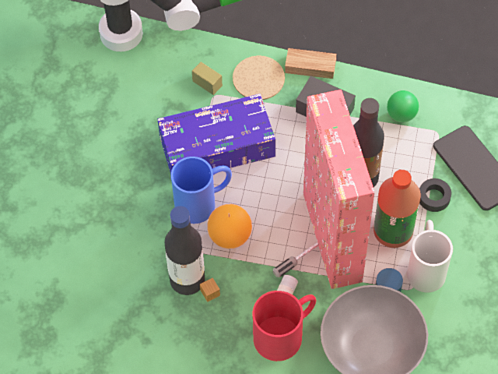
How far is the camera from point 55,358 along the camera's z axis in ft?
7.598

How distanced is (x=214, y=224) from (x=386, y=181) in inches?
11.67

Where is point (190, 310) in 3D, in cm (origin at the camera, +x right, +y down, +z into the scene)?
(-9.8, 20.6, 235.4)

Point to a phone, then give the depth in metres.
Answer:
[471, 165], 2.472 metres

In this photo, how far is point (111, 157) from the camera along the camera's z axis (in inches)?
98.44

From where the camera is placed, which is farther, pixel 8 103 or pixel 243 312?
pixel 8 103

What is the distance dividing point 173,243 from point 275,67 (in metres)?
0.497

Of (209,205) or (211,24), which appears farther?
(211,24)

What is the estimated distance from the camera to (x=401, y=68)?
366.6 cm

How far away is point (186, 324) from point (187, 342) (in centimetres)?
3.2

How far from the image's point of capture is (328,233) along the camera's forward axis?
7.436 feet

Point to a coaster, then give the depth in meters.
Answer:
(258,77), 2.575 meters

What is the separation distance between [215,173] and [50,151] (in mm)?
327

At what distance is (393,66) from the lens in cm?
366.9

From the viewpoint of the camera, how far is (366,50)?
12.123ft

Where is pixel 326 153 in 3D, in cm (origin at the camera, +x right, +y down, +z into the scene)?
(11.7, -5.0, 213.5)

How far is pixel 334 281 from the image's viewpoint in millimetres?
2343

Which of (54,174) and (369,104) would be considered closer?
(369,104)

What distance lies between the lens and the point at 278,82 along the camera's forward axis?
256.9 centimetres
